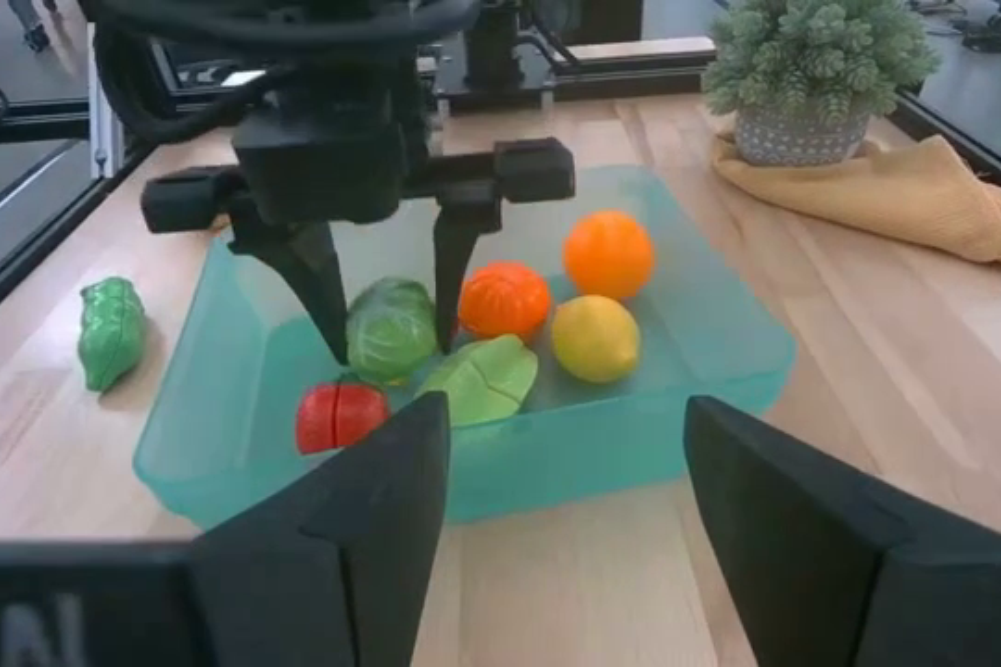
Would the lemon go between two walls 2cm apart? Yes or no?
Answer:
no
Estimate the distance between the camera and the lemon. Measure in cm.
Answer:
29.4
